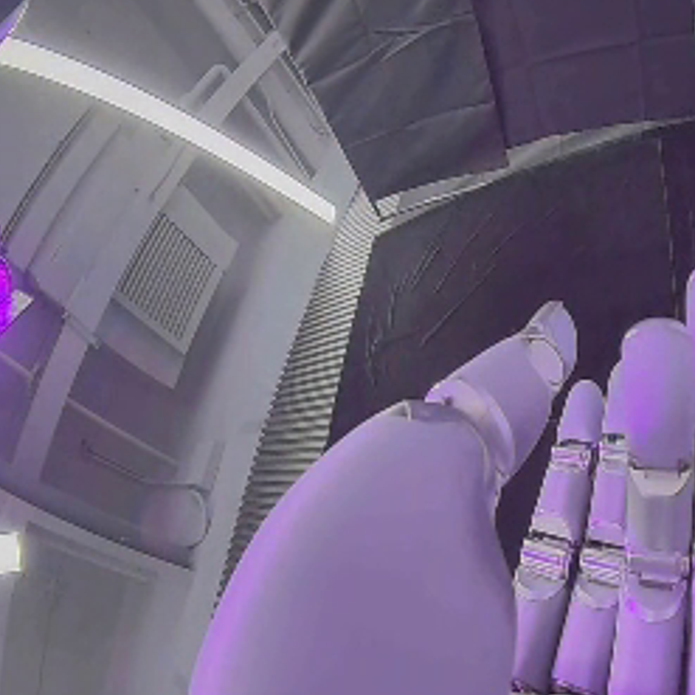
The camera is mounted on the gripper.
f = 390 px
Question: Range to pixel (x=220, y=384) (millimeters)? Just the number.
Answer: 1976

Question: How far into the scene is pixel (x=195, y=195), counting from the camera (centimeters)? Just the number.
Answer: 214.6

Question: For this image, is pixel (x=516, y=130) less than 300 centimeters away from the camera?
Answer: yep

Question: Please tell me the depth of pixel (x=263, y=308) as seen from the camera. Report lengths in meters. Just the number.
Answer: 2.155

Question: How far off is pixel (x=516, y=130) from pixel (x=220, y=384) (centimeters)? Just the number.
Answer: 160.7

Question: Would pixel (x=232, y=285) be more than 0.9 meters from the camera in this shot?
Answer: yep

